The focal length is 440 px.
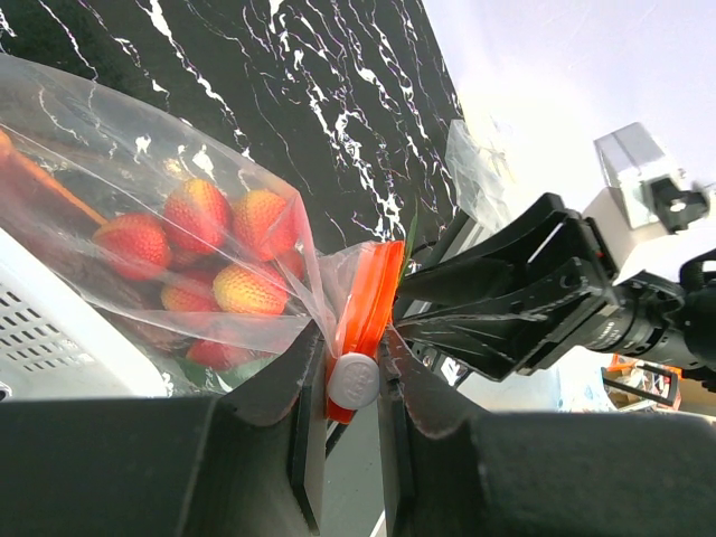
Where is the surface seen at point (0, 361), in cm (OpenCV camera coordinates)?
(-20.8, 5.2, 25.0)

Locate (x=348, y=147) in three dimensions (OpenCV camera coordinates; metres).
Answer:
(-0.012, -0.137, 0.476)

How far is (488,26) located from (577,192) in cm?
29.7

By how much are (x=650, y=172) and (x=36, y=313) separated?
296mm

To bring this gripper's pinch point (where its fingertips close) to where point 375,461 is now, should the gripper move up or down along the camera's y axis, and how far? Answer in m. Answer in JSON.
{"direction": "down", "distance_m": 0.194}

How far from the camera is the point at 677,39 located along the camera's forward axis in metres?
0.522

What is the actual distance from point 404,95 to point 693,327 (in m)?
0.417

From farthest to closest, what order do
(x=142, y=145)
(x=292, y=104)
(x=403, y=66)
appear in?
(x=403, y=66)
(x=292, y=104)
(x=142, y=145)

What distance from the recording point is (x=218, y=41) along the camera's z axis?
363mm

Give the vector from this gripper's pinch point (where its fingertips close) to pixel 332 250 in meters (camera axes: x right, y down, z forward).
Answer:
(-0.026, -0.043, 0.307)

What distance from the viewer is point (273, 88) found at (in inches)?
15.90

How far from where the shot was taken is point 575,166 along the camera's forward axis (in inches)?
27.03

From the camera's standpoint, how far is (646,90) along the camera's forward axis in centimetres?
57.0

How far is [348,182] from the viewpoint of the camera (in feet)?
1.557

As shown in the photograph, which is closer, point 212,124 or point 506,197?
point 212,124

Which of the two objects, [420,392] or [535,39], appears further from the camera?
[535,39]

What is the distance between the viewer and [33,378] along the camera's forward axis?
0.257m

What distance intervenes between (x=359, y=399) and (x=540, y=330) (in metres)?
0.175

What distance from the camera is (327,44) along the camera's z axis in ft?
1.492

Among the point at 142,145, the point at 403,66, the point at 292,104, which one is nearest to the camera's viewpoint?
the point at 142,145

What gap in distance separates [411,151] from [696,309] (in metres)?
0.378

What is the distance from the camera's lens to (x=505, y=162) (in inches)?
21.60

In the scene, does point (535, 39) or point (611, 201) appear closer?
point (611, 201)

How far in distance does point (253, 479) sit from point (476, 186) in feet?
1.972

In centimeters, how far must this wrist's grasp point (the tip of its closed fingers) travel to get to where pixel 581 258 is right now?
15.5

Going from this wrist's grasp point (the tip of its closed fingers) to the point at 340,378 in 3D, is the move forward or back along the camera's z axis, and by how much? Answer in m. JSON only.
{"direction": "back", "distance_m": 0.033}

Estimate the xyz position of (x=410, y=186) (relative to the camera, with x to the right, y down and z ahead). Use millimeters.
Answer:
(64, -110, 556)
